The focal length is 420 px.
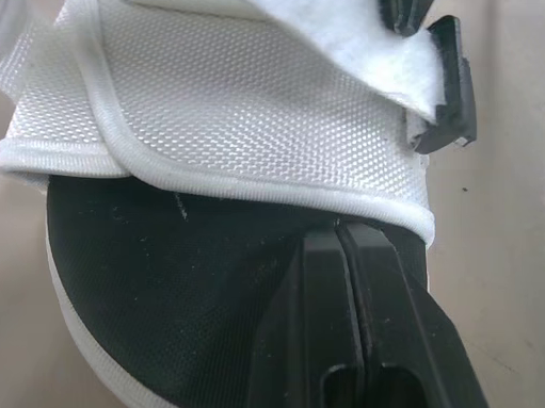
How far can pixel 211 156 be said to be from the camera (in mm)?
94

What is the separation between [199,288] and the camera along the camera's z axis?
0.091m

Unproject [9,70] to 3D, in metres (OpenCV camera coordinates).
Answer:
(-0.061, -0.031, 0.102)

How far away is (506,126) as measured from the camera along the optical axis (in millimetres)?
179

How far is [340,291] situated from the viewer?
6.4cm

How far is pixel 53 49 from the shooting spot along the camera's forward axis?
10.5 centimetres

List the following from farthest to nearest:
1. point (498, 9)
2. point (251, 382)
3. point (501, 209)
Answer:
point (498, 9)
point (501, 209)
point (251, 382)

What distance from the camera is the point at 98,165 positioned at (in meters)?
0.096

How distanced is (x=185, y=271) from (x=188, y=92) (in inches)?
1.65

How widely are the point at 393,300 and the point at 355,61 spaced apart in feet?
0.154

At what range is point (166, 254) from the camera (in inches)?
3.74

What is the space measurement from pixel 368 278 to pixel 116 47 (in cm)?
8.2

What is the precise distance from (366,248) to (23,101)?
8.6cm

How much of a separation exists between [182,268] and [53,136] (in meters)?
0.042

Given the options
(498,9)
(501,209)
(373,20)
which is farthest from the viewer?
(498,9)

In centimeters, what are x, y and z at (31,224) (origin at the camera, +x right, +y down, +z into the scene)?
(-7.3, 0.6, 13.2)

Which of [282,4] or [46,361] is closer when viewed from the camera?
[282,4]

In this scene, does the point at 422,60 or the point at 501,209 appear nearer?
the point at 422,60

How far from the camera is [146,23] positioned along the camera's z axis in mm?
104

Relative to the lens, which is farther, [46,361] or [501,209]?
[501,209]

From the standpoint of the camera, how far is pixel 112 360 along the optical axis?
8.5cm

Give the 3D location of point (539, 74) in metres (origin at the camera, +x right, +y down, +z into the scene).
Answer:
(0.136, -0.067, 0.208)
